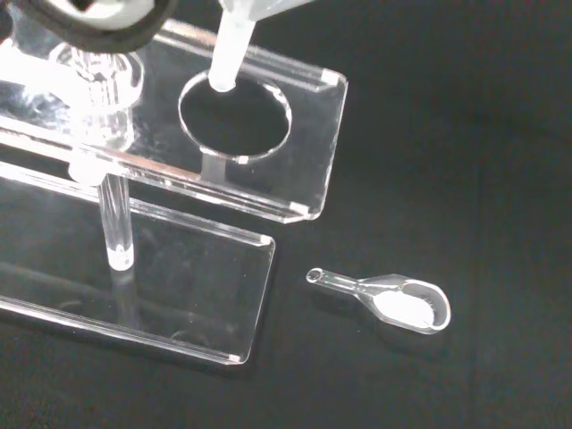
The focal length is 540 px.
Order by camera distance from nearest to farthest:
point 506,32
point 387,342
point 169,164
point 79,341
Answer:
point 169,164 → point 79,341 → point 387,342 → point 506,32

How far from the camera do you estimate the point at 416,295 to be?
1.299 feet

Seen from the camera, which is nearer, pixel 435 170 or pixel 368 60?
pixel 435 170

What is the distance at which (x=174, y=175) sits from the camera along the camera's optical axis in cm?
20.4

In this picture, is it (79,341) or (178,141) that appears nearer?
(178,141)

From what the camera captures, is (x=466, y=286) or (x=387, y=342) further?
(x=466, y=286)

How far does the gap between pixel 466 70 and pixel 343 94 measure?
14.08 inches

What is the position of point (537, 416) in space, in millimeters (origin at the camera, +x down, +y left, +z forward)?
(141, -174, 385)

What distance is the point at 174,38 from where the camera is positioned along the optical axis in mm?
228

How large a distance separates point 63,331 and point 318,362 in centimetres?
16.5

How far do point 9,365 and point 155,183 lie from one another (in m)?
0.197

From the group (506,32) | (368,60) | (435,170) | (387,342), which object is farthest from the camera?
(506,32)

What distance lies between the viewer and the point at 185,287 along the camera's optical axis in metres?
0.374

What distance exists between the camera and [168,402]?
33.9cm

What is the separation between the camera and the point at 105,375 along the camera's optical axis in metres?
0.339

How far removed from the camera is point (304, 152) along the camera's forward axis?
21.3 centimetres

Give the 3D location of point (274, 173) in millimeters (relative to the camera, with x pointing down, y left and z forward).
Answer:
(-16, 5, 208)

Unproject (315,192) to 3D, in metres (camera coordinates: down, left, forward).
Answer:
(-0.009, -0.010, 0.207)

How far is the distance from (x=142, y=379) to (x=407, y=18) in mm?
425

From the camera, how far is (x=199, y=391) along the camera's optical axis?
34.6cm

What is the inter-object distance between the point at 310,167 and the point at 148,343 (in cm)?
20.0

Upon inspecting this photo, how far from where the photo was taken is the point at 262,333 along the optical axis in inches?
14.60

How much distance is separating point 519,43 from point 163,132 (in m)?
0.484
